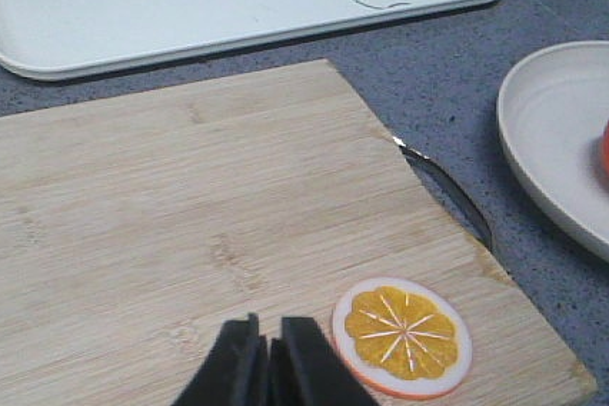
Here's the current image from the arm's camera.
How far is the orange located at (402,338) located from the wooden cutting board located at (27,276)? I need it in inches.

About 6.3 inches

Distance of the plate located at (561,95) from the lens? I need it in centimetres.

About 44.4 centimetres

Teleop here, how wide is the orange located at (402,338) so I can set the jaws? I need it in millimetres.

About 58 millimetres

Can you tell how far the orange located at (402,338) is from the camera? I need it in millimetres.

About 290 millimetres

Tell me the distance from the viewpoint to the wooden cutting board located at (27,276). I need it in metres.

About 0.297 metres

